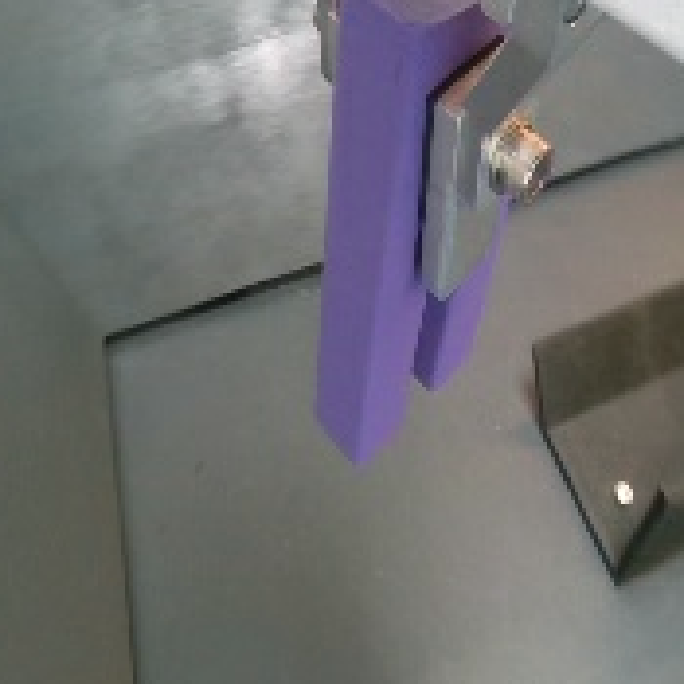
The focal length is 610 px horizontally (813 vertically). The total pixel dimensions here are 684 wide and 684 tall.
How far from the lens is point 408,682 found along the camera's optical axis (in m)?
0.306

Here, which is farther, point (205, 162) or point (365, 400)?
point (205, 162)

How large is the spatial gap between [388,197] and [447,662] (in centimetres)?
23.4

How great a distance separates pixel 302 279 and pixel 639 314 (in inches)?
8.77

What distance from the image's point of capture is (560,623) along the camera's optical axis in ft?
1.035

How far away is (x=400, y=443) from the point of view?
37.2 cm

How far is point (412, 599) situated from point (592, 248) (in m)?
0.242

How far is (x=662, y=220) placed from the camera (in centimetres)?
45.2

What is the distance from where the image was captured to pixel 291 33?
42.0cm

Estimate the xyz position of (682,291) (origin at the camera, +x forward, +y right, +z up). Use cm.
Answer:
(37.2, 21.3, 2.4)

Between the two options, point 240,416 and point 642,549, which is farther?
point 240,416

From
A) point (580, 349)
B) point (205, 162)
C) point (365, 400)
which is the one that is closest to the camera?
point (365, 400)

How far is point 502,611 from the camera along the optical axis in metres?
0.320

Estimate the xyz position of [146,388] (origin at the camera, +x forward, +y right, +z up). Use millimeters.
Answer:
(399, -125, -23)

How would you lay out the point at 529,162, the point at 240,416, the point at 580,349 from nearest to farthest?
the point at 529,162 → the point at 580,349 → the point at 240,416

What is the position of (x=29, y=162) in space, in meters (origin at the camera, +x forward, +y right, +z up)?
(0.396, -0.198, 0.086)

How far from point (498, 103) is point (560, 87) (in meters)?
0.389

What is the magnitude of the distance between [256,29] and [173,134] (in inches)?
3.04

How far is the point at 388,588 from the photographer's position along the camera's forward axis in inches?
12.96

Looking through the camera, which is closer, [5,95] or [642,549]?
[642,549]

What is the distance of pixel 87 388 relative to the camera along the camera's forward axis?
0.377 m

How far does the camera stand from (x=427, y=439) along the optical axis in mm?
372

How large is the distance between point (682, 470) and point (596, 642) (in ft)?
0.317
